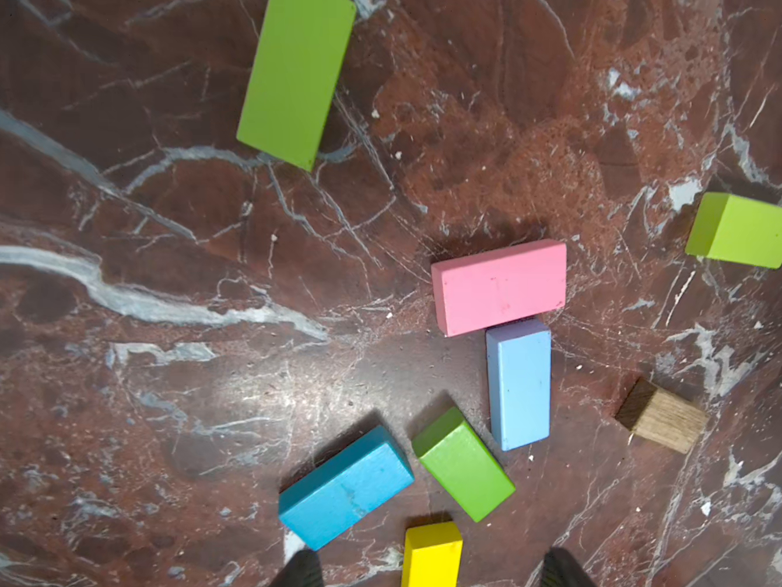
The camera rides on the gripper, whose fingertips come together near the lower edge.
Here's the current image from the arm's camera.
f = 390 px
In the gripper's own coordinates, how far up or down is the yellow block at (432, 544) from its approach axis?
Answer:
Down by 10.1cm.
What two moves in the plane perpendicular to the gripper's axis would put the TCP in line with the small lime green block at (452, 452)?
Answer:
Right by 1.0cm, down by 4.5cm.
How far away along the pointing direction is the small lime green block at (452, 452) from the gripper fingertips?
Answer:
Approx. 9.2cm.
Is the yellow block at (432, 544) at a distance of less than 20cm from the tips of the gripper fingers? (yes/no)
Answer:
Yes.
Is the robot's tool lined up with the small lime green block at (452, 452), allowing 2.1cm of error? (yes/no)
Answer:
No.
